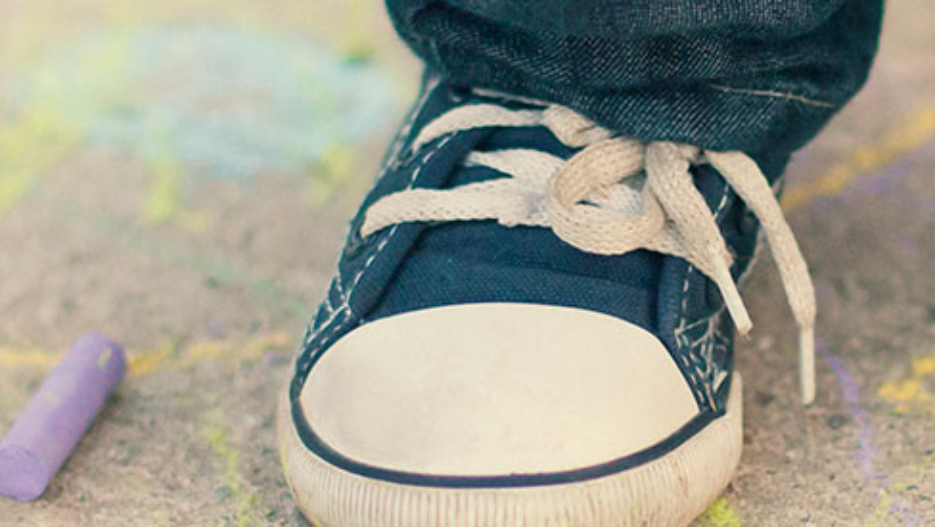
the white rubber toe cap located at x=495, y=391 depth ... 0.37 m
